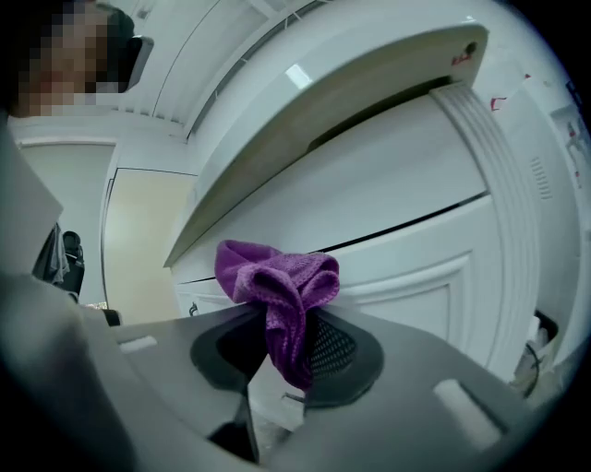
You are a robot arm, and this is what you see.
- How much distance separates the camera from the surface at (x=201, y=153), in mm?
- About 1338 mm from the camera.
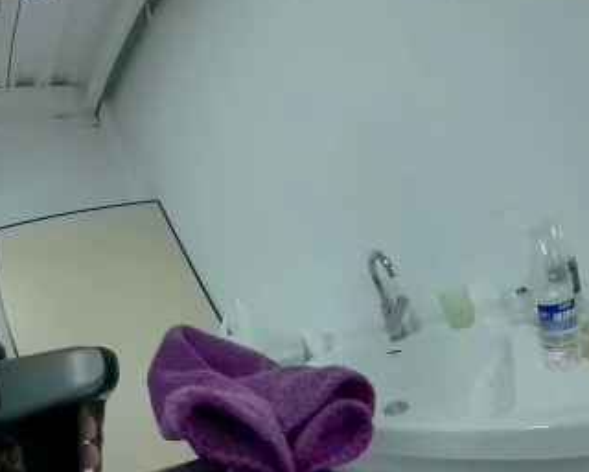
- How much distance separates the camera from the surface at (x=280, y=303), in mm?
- About 1078 mm from the camera.
